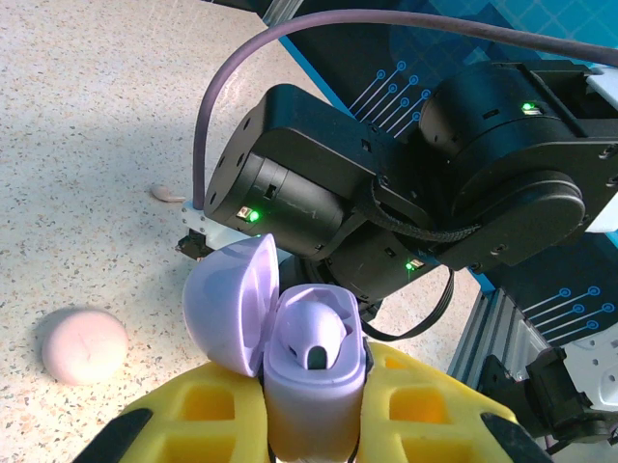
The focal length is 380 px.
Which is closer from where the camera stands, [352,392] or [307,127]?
[352,392]

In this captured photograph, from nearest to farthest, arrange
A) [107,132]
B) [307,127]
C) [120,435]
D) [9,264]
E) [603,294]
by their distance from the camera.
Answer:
[120,435]
[307,127]
[9,264]
[107,132]
[603,294]

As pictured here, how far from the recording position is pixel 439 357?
0.49 metres

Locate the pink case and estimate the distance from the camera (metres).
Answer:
(83,343), 0.237 metres

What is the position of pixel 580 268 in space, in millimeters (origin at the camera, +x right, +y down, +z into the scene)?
(481, 67, 658)

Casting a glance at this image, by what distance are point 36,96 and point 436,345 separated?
0.53 m

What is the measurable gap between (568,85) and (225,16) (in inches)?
25.97

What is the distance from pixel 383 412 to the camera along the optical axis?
62mm

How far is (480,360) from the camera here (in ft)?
1.82

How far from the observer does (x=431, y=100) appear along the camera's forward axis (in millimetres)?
180

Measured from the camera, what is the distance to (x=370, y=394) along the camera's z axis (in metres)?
0.07

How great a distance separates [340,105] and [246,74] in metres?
0.25

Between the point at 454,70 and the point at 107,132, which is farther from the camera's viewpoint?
the point at 454,70

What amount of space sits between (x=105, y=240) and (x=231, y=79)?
356mm

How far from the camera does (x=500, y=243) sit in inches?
6.03

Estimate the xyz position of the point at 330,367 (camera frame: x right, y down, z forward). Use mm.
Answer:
(4, 25, 69)

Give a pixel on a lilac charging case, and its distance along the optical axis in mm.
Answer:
(307, 410), 67 mm

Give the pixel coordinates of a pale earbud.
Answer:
(166, 193)

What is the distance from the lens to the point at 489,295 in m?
0.72

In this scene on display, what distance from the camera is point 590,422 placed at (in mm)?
380
